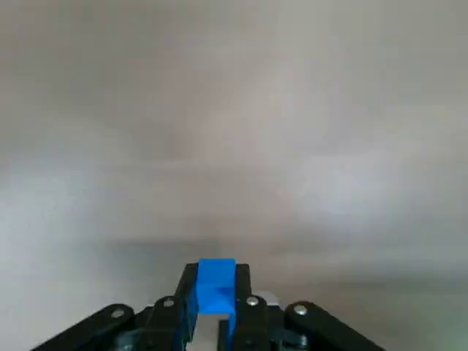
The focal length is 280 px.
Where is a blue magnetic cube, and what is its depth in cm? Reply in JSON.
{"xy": [215, 288], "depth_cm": 13.1}
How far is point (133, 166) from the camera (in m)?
0.215
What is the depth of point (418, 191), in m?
0.229
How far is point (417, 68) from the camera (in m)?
0.190
